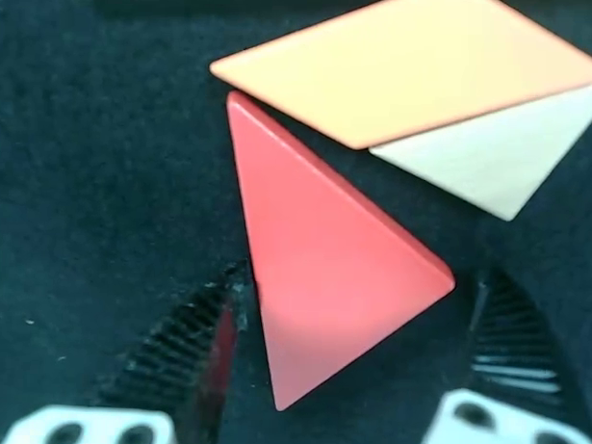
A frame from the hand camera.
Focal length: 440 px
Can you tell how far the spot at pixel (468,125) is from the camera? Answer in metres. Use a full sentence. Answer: The distance from the camera to the spot at pixel (468,125) is 0.089 m.
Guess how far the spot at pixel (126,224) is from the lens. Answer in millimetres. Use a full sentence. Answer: In this image, the depth of the spot at pixel (126,224) is roughly 119 mm.
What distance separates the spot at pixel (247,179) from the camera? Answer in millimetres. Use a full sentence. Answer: The range from the camera to the spot at pixel (247,179) is 103 mm.
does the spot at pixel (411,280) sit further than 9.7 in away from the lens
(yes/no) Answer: No
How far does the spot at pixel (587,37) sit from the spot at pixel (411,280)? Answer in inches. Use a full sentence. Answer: In the real scene, the spot at pixel (411,280) and the spot at pixel (587,37) are separated by 2.5 in, point to point.
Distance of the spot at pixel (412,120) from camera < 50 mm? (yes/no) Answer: No
